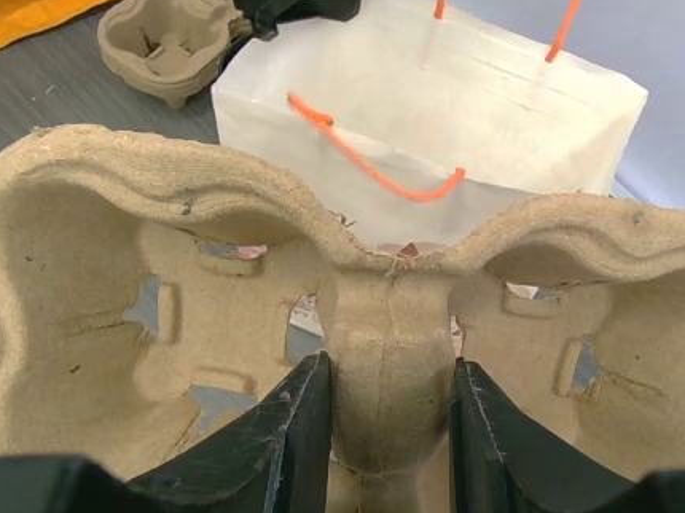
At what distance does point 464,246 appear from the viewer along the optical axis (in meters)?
0.139

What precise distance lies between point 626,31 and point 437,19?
30.8cm

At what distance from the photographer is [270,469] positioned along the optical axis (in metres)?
0.081

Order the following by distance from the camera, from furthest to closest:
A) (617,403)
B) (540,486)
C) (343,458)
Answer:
(617,403)
(343,458)
(540,486)

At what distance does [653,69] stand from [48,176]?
1.951 feet

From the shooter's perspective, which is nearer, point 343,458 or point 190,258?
point 343,458

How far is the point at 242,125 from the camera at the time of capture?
1.167 feet

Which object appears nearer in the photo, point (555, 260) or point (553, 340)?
point (555, 260)

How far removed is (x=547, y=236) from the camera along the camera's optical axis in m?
0.141

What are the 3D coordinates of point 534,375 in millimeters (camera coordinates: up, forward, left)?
(-35, 180, -58)

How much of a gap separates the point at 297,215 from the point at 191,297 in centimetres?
6.7

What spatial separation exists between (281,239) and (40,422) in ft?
0.263

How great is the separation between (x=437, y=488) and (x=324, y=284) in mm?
58

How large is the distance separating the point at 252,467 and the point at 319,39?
0.328 meters

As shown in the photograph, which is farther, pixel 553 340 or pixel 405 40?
pixel 405 40

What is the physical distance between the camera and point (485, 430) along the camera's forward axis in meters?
0.093

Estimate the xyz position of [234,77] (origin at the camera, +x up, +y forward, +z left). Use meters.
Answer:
(0.095, 0.347, 0.056)

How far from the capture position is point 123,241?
185 mm

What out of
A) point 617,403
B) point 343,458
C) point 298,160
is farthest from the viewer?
point 298,160

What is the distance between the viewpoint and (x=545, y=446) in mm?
86

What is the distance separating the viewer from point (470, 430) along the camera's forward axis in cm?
9.9

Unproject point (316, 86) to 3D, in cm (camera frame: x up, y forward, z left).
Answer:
(9.5, 36.0, 1.4)

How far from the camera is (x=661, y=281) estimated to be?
160mm
